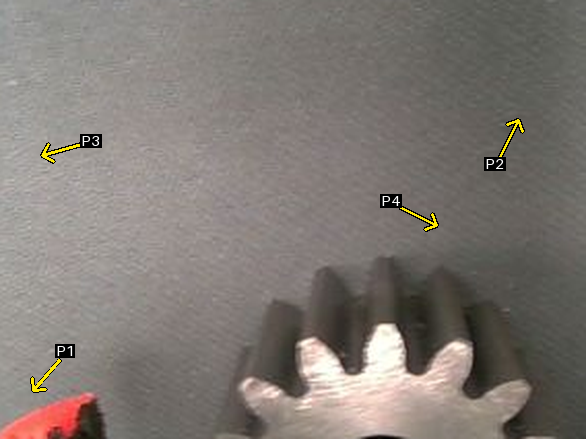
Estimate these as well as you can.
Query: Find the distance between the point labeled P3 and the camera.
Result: In this image, the depth of the point labeled P3 is roughly 11.2 cm.
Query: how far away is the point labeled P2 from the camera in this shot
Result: Judging by eye, the point labeled P2 is 10.5 cm from the camera.
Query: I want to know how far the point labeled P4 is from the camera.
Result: Looking through the camera, the point labeled P4 is about 11.0 cm away.
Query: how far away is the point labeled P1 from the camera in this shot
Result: The camera is separated from the point labeled P1 by 12.2 cm.
